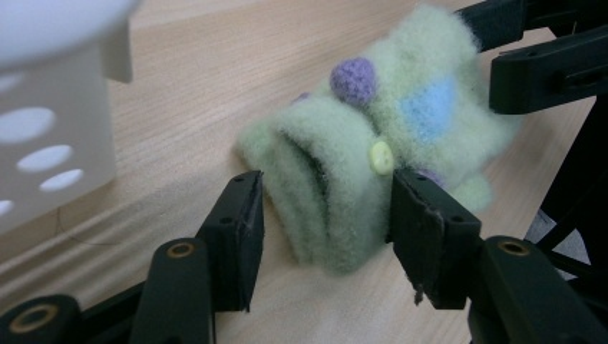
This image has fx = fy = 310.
depth of the spot at pixel (214, 182) (cm)	11.5
the spot at pixel (187, 88) depth estimate (cm)	12.4
camera depth of the spot at pixel (485, 209) (cm)	17.5
camera range to the spot at pixel (280, 149) (cm)	10.4
the spot at pixel (432, 257) depth from viewpoint (cm)	7.1
the spot at pixel (187, 88) / the spot at pixel (214, 182) distance (cm)	4.1
3D distance between the spot at pixel (432, 257) and the spot at pixel (0, 237) (cm)	11.2
the spot at pixel (0, 237) distance from lens (cm)	8.4
